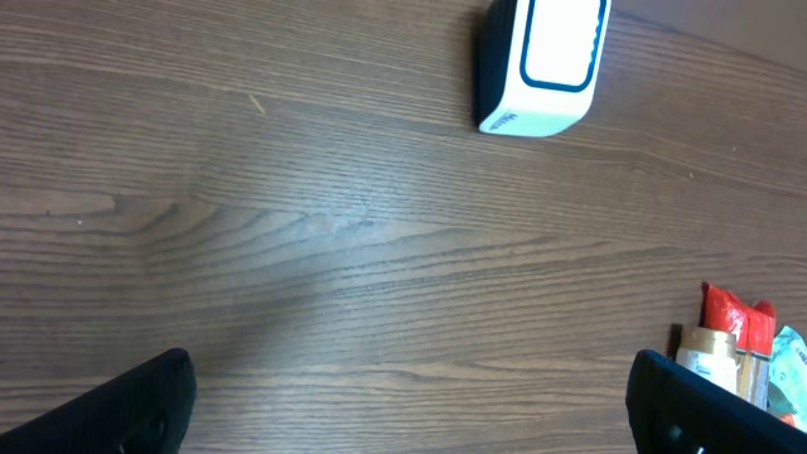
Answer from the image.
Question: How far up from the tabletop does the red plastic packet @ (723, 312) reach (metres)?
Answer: 0.031 metres

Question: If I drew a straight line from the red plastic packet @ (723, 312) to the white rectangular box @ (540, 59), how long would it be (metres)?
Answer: 0.364 metres

